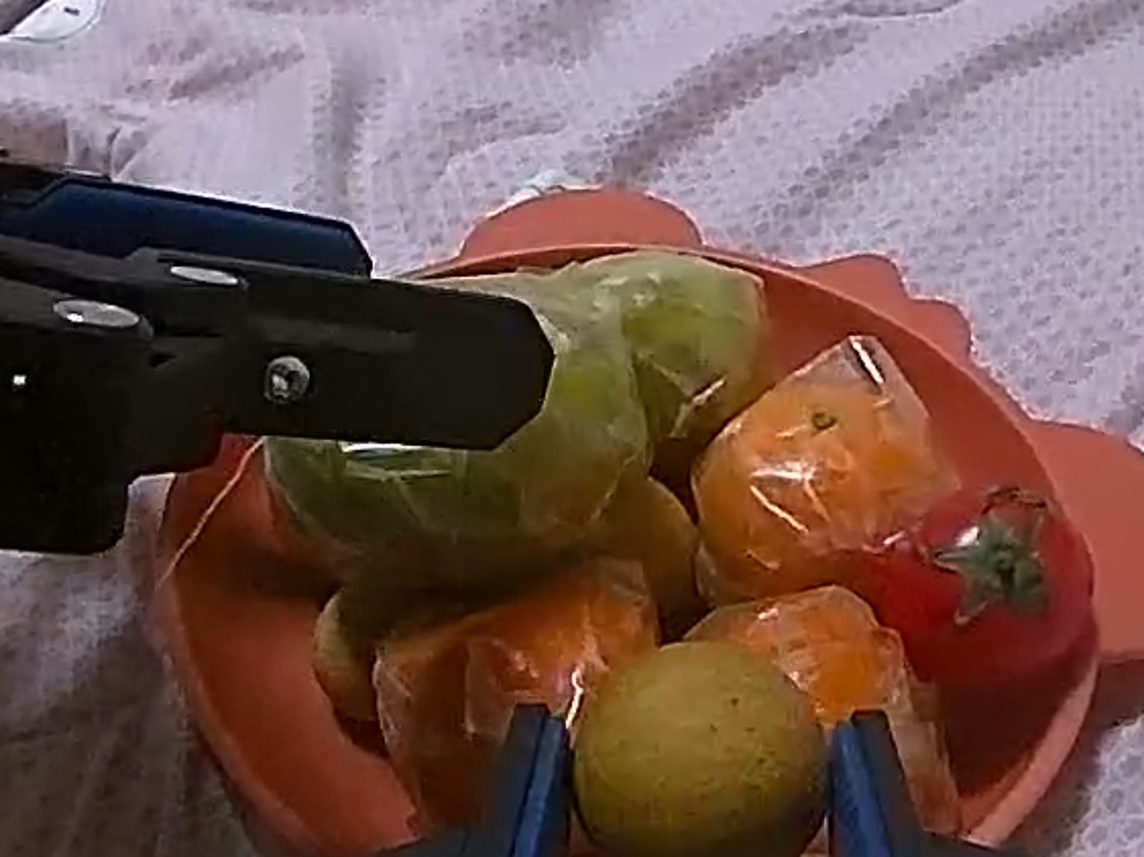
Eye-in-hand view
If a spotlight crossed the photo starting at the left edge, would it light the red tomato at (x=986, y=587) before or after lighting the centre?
after

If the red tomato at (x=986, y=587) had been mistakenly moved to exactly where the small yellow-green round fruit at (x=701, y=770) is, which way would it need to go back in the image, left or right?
right

